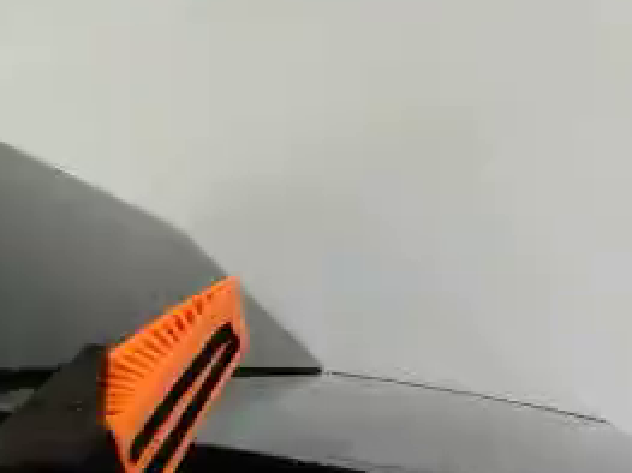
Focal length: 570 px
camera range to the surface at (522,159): 1.010 metres.
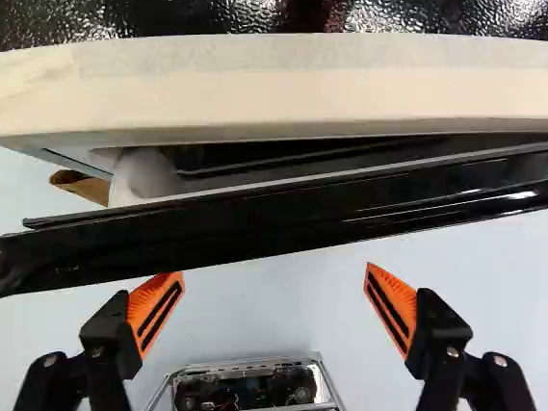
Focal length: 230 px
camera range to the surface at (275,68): 0.128 metres.
